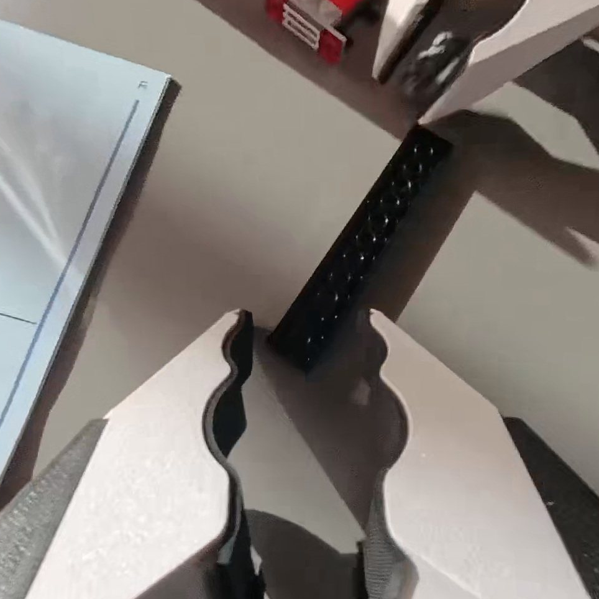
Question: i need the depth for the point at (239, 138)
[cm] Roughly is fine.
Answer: Looks like 18 cm.

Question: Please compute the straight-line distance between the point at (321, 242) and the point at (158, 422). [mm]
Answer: They're about 94 mm apart.

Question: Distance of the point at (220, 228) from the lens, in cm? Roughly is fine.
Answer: It's 17 cm away.

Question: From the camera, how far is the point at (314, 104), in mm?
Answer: 188 mm, roughly.

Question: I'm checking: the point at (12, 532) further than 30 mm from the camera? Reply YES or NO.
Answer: YES.

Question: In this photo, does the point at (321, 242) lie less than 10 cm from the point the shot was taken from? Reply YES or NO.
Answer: NO.

